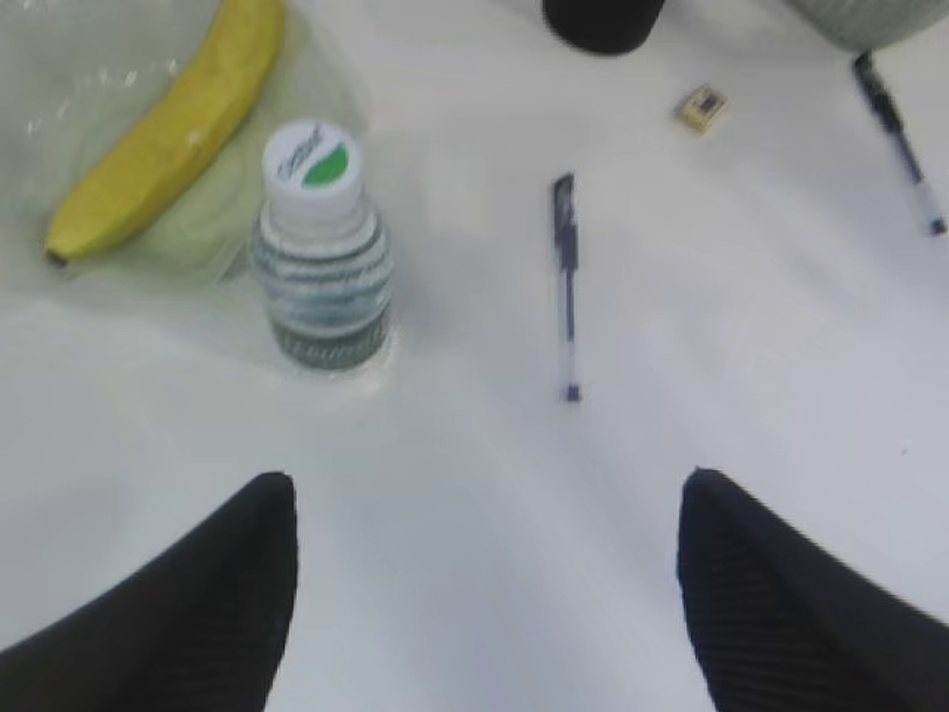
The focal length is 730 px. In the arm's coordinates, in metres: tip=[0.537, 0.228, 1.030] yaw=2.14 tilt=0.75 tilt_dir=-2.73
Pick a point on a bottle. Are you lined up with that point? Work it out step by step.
Bottle: pixel (319, 252)
Where the gripper would land if lowered vertically: (404, 585)
Gap right in the image ≈ -0.044 m
Gap up in the image ≈ 0.111 m
Image right, in the arm's axes = (cos(yaw), sin(yaw)) = (cos(2.14), sin(2.14)) = (-0.539, 0.842)
Image up, in the arm's axes = (-sin(yaw), cos(yaw)) = (-0.842, -0.539)
Move = gap right · image right + gap up · image up = -0.044 · (-0.539, 0.842) + 0.111 · (-0.842, -0.539) = (-0.070, -0.097) m
Target = tip + move = (0.537, 0.228) + (-0.070, -0.097) = (0.467, 0.131) m
Distance to move = √((-0.070)² + (-0.097)²) = 0.120 m
Lined up (within 0.02 m)? 0.120 ≥ 0.02, so no
